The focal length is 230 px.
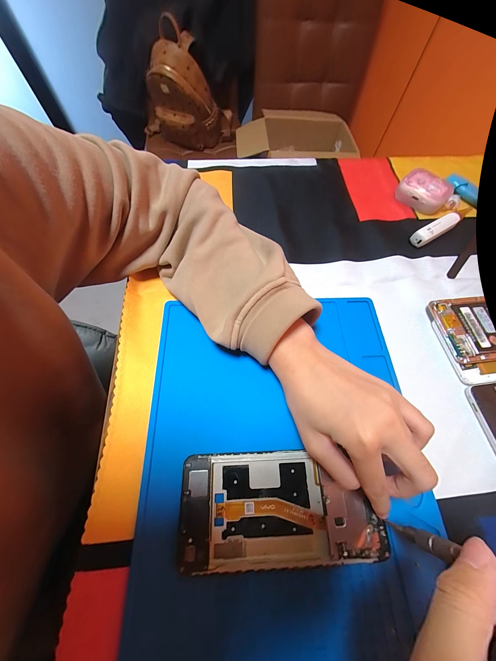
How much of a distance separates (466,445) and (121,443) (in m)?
0.298

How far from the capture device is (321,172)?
1.185 feet

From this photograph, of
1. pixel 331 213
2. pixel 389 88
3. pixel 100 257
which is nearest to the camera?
pixel 100 257

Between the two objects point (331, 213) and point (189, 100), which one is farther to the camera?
point (189, 100)

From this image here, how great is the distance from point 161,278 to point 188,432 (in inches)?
6.56

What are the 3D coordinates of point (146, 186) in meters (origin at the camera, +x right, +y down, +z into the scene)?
(-0.095, -0.134, 0.213)

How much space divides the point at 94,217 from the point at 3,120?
0.065m

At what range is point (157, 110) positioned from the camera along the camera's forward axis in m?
0.821

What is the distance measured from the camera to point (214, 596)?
6.06 inches

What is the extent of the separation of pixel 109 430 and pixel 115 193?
203 millimetres

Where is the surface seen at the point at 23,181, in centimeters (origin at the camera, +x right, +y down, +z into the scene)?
(-14.4, -9.6, 14.6)

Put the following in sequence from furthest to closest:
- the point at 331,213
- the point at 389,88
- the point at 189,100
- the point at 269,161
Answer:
the point at 389,88 > the point at 189,100 > the point at 269,161 > the point at 331,213

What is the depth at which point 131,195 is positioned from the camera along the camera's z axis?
0.670 feet

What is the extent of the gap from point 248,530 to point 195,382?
12.1cm

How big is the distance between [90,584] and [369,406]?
22.2 cm

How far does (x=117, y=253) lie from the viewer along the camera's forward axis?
22.4 cm

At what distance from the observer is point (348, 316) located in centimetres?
25.0

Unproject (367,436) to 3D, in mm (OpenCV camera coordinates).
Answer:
(71, 62, 135)

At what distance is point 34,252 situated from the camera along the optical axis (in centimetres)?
17.9

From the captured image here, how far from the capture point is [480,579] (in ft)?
0.326

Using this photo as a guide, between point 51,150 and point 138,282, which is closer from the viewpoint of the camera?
point 51,150

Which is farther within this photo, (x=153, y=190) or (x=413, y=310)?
(x=413, y=310)

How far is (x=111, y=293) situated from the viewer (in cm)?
111.0
